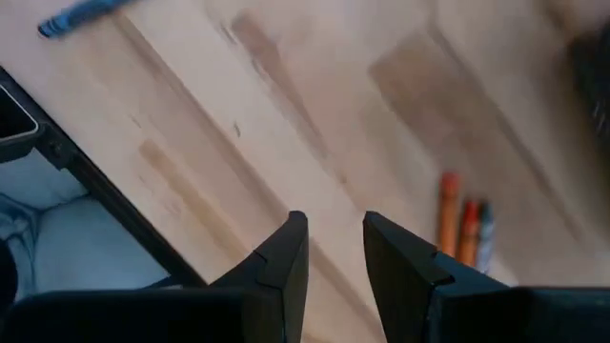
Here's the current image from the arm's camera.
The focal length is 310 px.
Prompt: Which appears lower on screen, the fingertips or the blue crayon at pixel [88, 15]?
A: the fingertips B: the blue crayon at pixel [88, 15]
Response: A

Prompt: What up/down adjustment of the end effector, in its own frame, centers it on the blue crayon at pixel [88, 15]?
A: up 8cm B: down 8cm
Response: A

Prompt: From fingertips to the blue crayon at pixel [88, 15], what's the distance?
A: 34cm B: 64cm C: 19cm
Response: C

